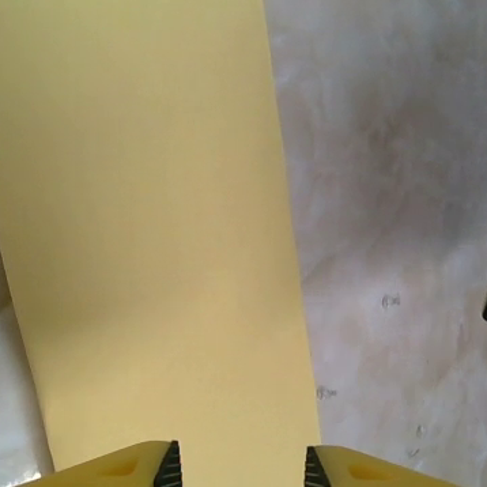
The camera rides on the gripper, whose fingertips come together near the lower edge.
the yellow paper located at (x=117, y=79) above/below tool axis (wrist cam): 57 mm up
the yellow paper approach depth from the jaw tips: 72 mm
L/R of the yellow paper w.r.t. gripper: left
